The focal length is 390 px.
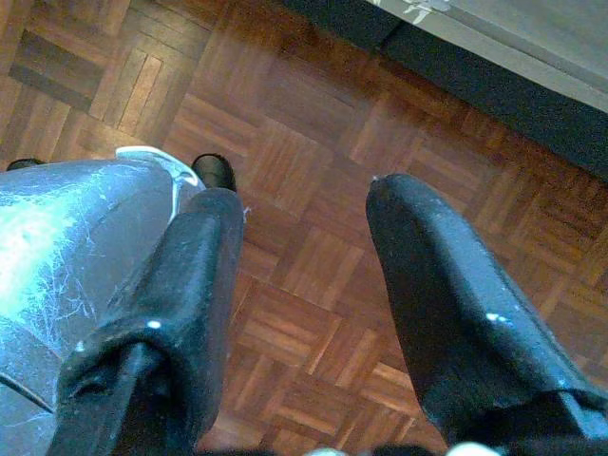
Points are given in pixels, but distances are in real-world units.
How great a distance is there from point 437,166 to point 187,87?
0.456 metres

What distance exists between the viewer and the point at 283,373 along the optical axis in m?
0.757

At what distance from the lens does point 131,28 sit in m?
0.604

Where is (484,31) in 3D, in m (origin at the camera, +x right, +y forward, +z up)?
(0.193, 0.393, 0.201)

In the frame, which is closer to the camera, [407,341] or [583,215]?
[407,341]

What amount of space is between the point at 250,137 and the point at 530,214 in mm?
549

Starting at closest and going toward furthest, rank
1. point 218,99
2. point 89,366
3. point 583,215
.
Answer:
point 89,366
point 218,99
point 583,215

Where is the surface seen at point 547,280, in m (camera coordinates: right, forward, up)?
(0.498, 0.757, -0.115)

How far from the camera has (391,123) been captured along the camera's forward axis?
660 mm

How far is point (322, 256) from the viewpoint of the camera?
0.706 m

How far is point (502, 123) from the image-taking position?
0.675 meters

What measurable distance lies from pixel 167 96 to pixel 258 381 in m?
0.560

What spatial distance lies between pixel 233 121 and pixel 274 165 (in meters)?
0.102

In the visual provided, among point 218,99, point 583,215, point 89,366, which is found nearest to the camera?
point 89,366

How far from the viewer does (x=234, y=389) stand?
75.9cm

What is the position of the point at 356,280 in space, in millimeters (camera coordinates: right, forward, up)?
(105, 720, -108)

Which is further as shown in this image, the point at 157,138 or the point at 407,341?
the point at 157,138

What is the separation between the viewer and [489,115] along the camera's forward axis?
0.646 meters

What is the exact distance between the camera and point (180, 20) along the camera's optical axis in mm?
604

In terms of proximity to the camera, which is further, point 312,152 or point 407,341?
point 312,152

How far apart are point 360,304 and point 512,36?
501mm

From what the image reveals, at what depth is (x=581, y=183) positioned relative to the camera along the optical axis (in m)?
0.712

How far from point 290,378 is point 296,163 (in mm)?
427
